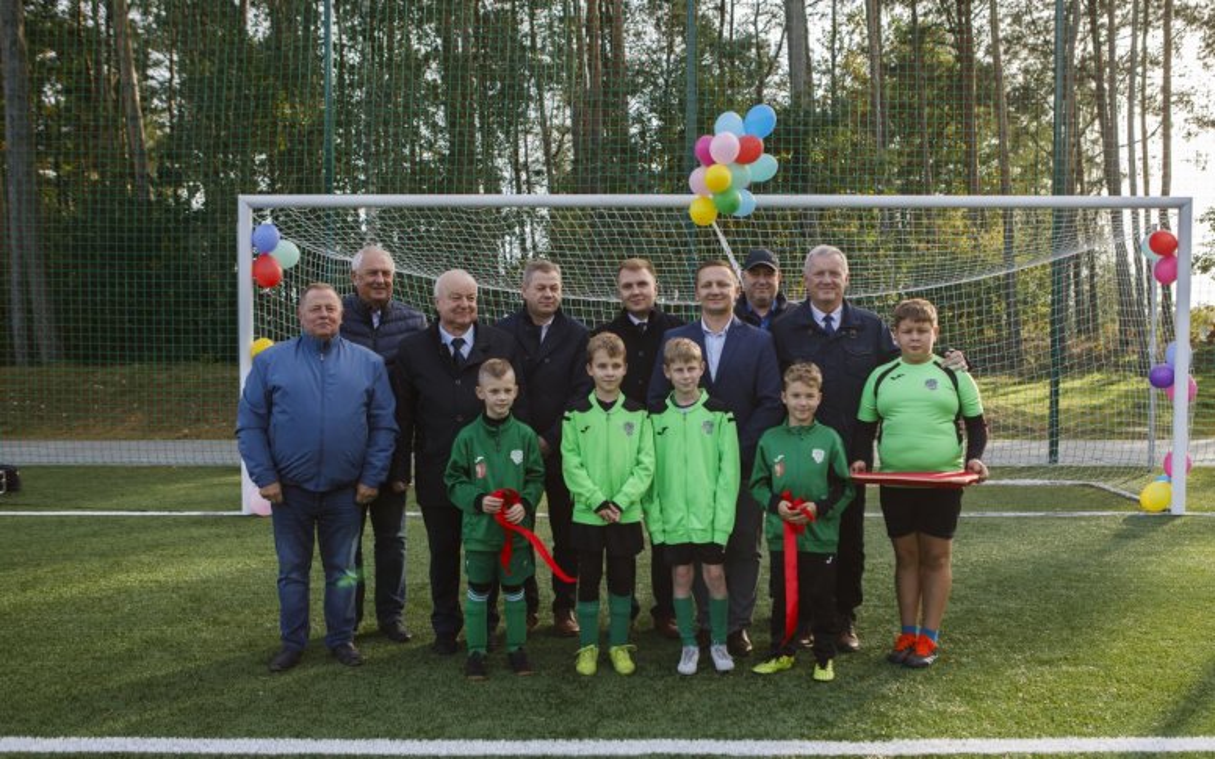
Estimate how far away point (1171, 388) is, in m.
7.090
